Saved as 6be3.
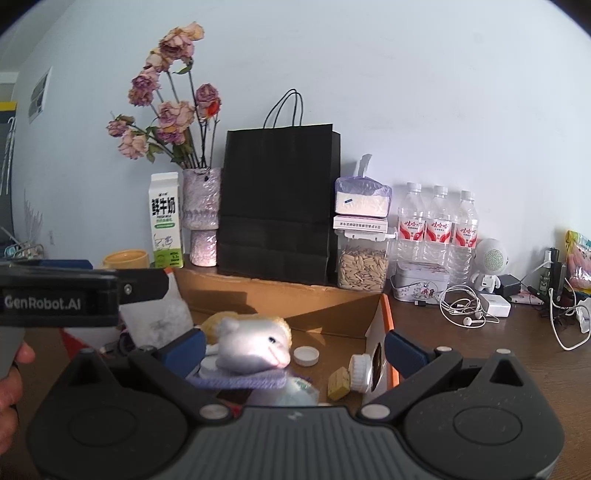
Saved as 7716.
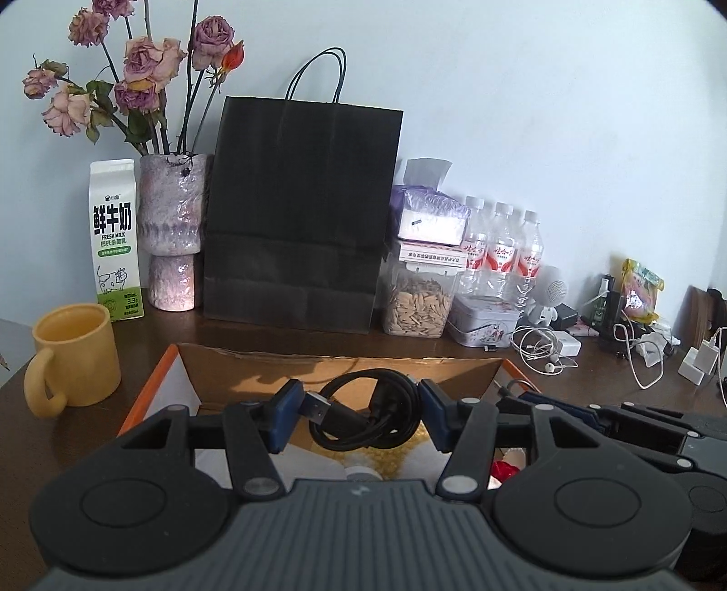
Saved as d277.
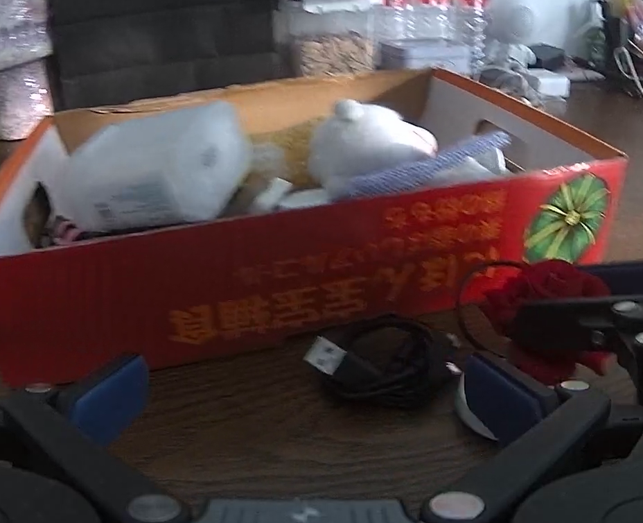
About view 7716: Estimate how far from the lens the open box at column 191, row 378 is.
~11.1 inches

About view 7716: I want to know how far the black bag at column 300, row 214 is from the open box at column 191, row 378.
~10.3 inches

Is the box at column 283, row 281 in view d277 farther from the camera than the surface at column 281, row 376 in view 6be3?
Yes

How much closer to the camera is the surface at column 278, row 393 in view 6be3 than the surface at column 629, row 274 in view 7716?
17.5 inches

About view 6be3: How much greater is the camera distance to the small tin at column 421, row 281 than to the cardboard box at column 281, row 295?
~4.0 inches

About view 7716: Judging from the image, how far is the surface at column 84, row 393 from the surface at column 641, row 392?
~30.7 inches

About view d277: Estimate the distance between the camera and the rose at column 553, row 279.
~7.3 inches

